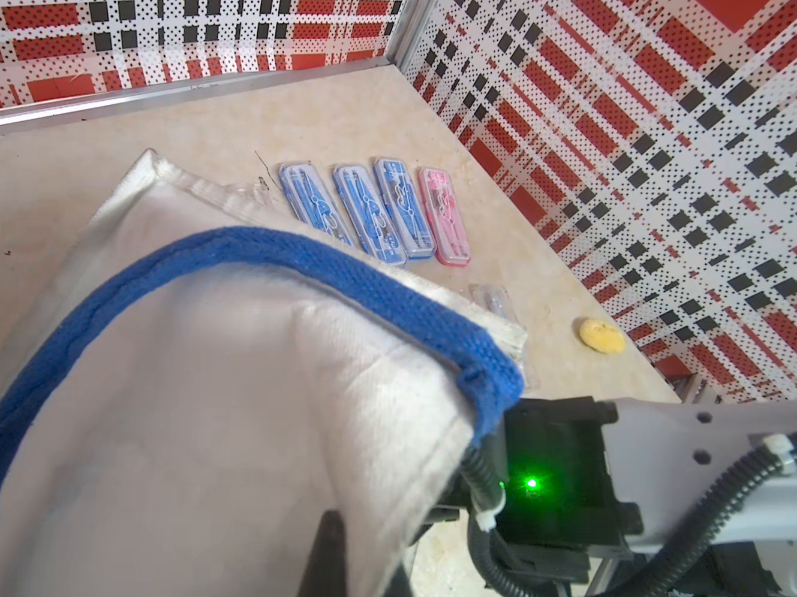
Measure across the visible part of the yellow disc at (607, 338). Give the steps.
Real size ≈ 7.0 cm
Edges: (580, 325), (624, 347)
Size in pixels = √((624 − 580)² + (347 − 325)²) = 49 px
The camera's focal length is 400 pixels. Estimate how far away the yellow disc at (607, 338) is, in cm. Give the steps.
Distance from the camera = focal length × real size ÷ size in pixels = 400 × 7.0 ÷ 49 = 57.1 cm
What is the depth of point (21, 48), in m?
0.434
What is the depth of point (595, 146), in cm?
62.7
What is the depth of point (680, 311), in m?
0.634
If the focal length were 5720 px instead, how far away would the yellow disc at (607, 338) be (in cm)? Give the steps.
Distance from the camera = focal length × real size ÷ size in pixels = 5720 × 7.0 ÷ 49 = 817.1 cm
